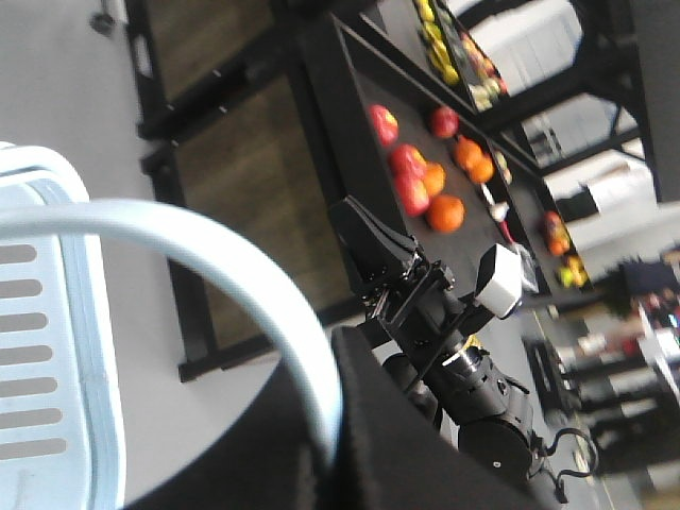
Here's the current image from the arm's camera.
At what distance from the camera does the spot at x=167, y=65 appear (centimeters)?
155
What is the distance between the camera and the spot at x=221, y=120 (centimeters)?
138
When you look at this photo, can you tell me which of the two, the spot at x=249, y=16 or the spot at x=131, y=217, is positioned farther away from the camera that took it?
spot at x=249, y=16
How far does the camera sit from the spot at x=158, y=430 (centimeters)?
129
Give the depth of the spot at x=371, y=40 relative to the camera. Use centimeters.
144
